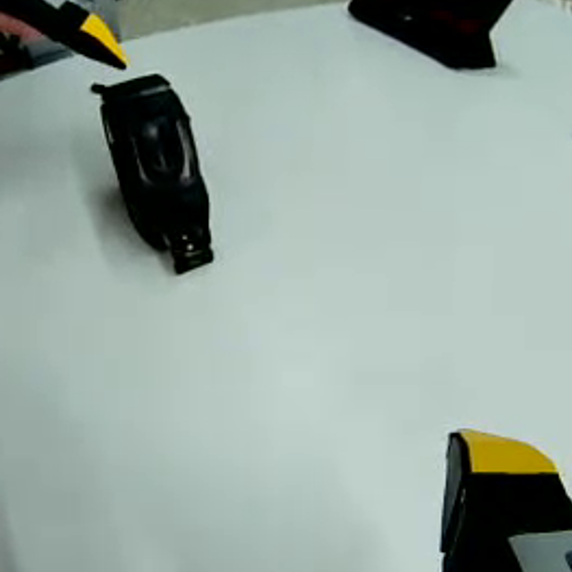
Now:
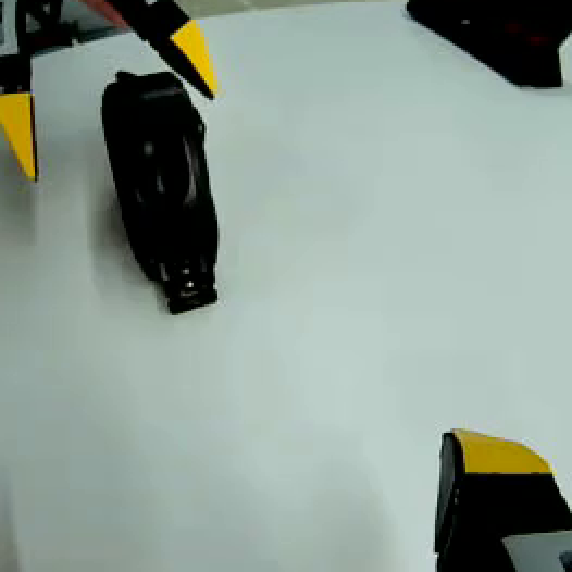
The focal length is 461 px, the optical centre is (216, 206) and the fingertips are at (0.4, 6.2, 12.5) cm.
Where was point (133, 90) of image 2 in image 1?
[130, 88]
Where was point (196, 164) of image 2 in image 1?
[188, 146]
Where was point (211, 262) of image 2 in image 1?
[205, 227]
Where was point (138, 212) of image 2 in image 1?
[139, 189]
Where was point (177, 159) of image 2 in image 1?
[173, 142]
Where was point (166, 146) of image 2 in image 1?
[165, 130]
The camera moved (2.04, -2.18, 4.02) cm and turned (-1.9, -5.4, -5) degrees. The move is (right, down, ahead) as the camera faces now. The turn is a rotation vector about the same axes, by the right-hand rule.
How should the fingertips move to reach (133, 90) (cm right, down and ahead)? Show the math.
Same point in image 1: (130, 88)
Lens distortion: small
Without the rotation = (130, 88) rotated by (1.9, 5.4, 5) degrees = (185, 68)
Shift in x = 185 − 133 = 52 px
Pixels from centre = 185 − 216 = -31 px
Depth = (focal length × move right − pixels from centre × move ahead) / shift = (461 × 2.04 − (-31) × 4.02) / 52 = (940.44 − (-124.62)) / 52 = 1065.06 / 52 = 20.5 cm
Right of the camera ≈ -3.8 cm
Down from the camera ≈ -5.3 cm
From the fingertips = (right, down, depth) − fingertips = (-3.8, -5.3, 20.5) − (0.4, 6.2, 12.5) = (-4.2, -11.5, 8.0) cm
Is that point where the fingertips would close? no
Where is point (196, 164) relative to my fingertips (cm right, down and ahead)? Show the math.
Same point in image 1: (188, 146)
Lens distortion: small
Without the rotation = (188, 146) rotated by (1.9, 5.4, 5) degrees = (237, 130)
Shift in x = 237 − 196 = 41 px
Pixels from centre = 237 − 216 = 21 px
Depth = (focal length × move right − pixels from centre × move ahead) / shift = (461 × 2.04 − 21 × 4.02) / 41 = (940.44 − 84.42) / 41 = 856.02 / 41 = 20.9 cm
Right of the camera = (x − centre x) × depth / focal length = (196 − 216) × 20.9 / 461 = -0.9 cm
Down from the camera = (y − centre y) × depth / focal length = (164 − 206) × 20.9 / 461 = -1.9 cm
From the fingertips = (right, down, depth) − fingertips = (-0.9, -1.9, 20.9) − (0.4, 6.2, 12.5) = (-1.3, -8.1, 8.4) cm
Is that point where the fingertips would close? no
